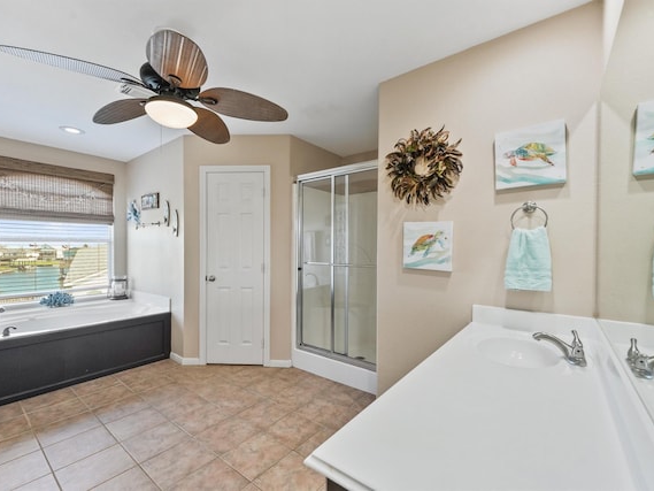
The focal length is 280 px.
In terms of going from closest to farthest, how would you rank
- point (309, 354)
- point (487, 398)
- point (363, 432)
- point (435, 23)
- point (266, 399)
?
1. point (363, 432)
2. point (487, 398)
3. point (435, 23)
4. point (266, 399)
5. point (309, 354)

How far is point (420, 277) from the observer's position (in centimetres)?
188

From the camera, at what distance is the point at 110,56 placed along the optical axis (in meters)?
1.81

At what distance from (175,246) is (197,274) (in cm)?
43

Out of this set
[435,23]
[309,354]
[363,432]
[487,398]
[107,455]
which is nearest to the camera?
[363,432]

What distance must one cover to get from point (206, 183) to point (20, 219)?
217 cm

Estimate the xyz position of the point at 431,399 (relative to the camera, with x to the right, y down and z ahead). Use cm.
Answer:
(30, 45, 81)

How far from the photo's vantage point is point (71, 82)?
209cm

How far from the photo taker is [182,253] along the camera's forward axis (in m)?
3.12

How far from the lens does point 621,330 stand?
3.23 feet

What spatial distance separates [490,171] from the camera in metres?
1.60

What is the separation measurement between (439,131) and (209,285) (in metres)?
2.66

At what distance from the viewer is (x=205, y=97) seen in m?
1.62

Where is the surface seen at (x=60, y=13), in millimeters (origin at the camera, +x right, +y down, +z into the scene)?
(-1358, -1184, 1487)

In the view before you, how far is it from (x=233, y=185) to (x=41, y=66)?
1.56m

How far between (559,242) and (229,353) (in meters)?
3.04

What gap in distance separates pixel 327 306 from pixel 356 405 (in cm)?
102

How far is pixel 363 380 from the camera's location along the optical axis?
8.38 ft

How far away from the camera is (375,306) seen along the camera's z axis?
9.13 feet

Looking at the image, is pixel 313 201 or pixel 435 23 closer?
pixel 435 23

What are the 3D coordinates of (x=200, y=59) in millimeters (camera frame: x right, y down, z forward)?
(-580, -857, 1325)
